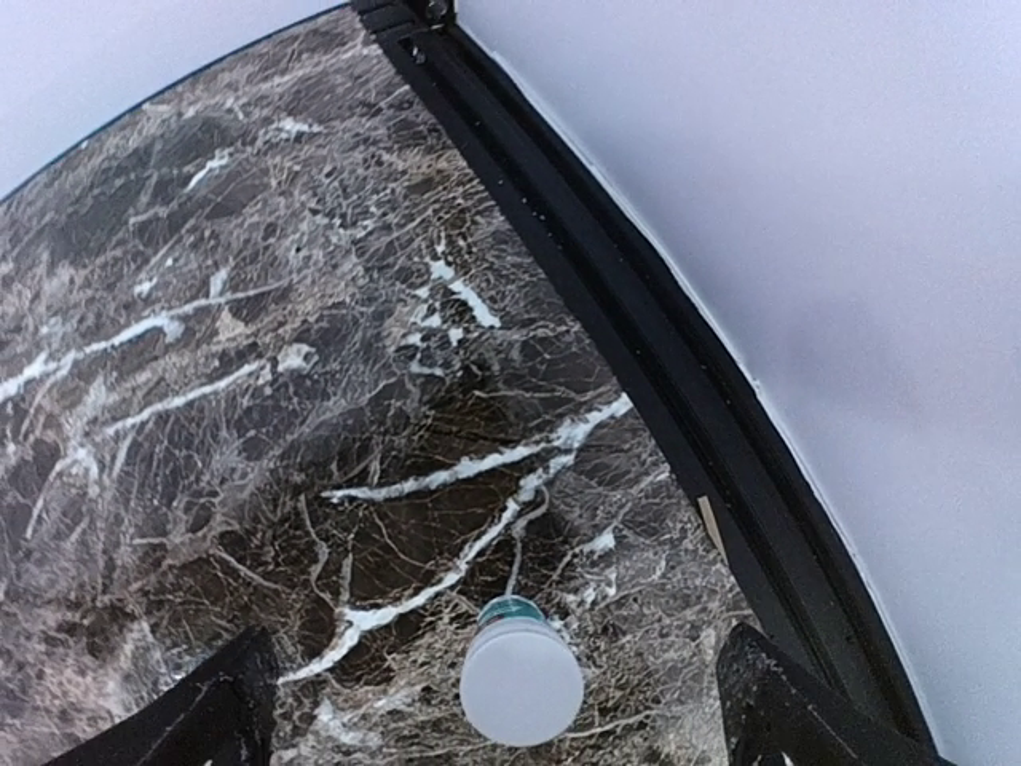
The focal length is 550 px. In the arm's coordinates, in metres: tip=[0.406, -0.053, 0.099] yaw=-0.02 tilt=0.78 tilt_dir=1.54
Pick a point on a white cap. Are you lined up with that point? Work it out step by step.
White cap: at (522, 685)
Spot straight below the gripper: (497, 661)
Gap right in the image: about 0.005 m
Gap up in the image: about -0.005 m
Image right, in the arm's axes = (cos(yaw), sin(yaw)) = (cos(-0.02), sin(-0.02)) = (1.000, -0.020)
Image up, in the arm's axes = (-sin(yaw), cos(yaw)) = (0.020, 1.000)
Move = gap right * image right + gap up * image up = 0.005 * (1.000, -0.020) + (-0.005) * (0.020, 1.000) = (0.005, -0.005) m
Target = tip + move = (0.406, -0.053) + (0.005, -0.005) = (0.411, -0.058) m
Length of the move = sqrt(0.005^2 + (-0.005)^2) = 0.007 m
Lined up (within 0.02 m)? 0.007 < 0.02, so yes
